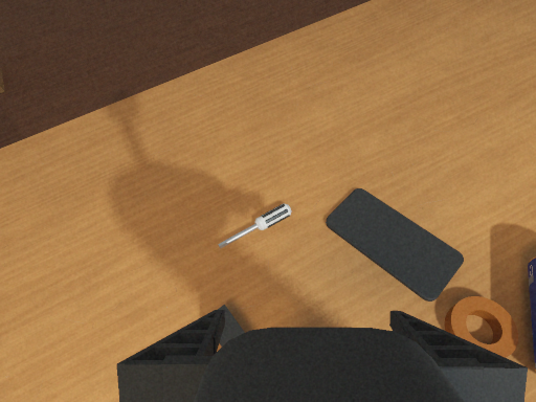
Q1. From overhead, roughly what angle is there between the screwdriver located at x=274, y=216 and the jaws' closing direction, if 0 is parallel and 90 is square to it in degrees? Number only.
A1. 31

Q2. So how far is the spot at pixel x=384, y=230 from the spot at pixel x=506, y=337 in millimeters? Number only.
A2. 152

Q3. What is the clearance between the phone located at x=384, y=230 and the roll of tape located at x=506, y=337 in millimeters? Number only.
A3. 16

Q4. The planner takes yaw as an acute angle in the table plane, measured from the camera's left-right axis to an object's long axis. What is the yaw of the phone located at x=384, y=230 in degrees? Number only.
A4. 44

